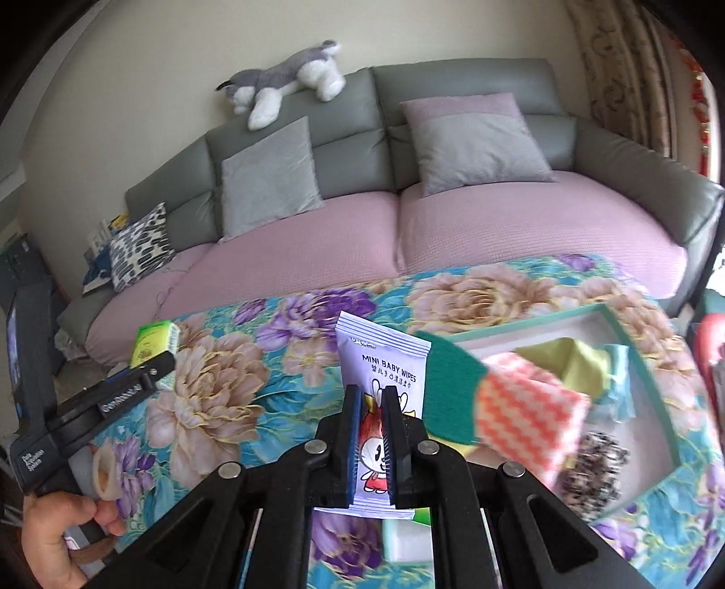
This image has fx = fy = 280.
the surface at [461, 243] depth from viewpoint: 50.1 centimeters.
camera range to the surface at [370, 141]: 85.1 centimeters.
true distance the surface at [445, 388] to the surface at [384, 214]: 64.6 centimeters.
the surface at [169, 142] depth from viewpoint: 103.4 centimeters.
point-to-point distance the surface at [264, 477]–the surface at [461, 243]: 51.9 centimeters.
farthest of the surface at [264, 477] and the surface at [384, 214]: The surface at [384, 214].
the surface at [445, 388] or the surface at [326, 340] farther away: The surface at [326, 340].
